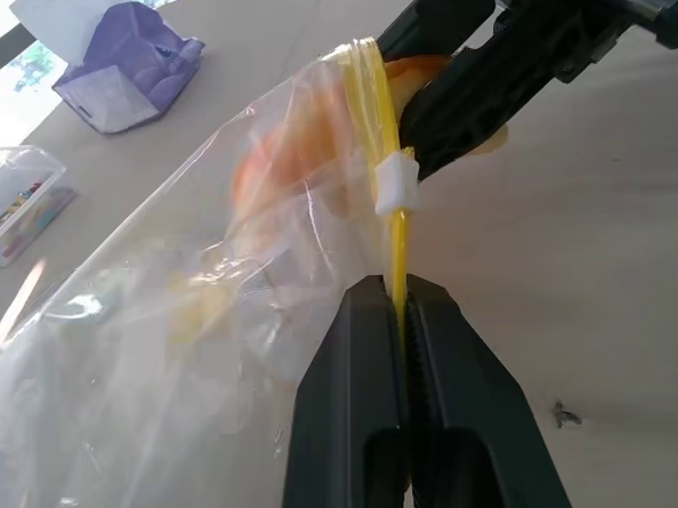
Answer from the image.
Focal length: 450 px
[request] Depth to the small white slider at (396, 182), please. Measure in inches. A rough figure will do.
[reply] 4in.
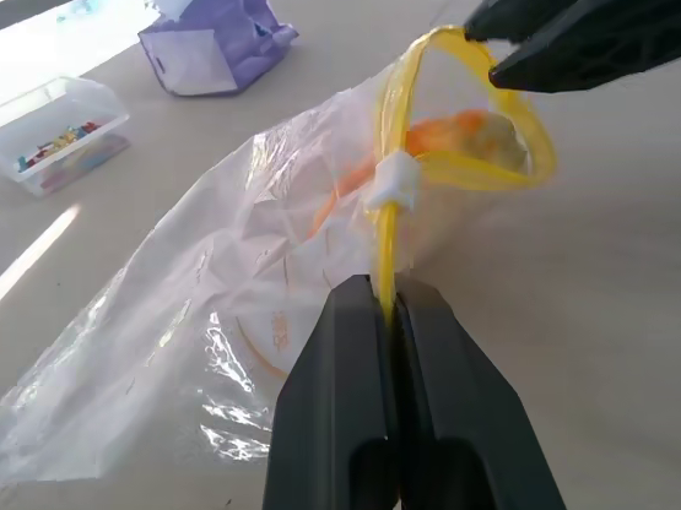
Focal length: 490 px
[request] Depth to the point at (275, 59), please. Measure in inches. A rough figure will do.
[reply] 18in.
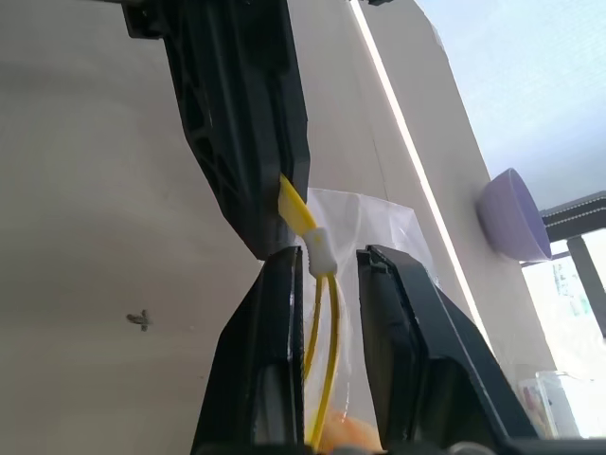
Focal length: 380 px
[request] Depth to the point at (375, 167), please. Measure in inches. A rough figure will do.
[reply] 13in.
